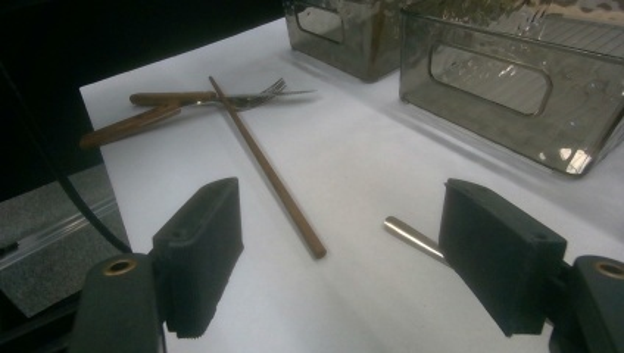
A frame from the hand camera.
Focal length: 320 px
I need to know which of pixel <486, 255> and pixel <356, 112> is farther from the camera.
Answer:
Pixel <356, 112>
How far is pixel <53, 255> from where the picture was taken?
Answer:
1082 mm
Quick one: depth of pixel <228, 63>?
Answer:
398 mm
Does pixel <517, 122> or pixel <328, 287> sit farther from the camera?
Answer:
Pixel <517, 122>
Tell me the distance from the viewpoint to pixel <293, 319>.
Answer:
159 mm
Roughly how far is pixel <517, 122> from pixel <328, 287> in the actual scene?
Answer:
160 mm
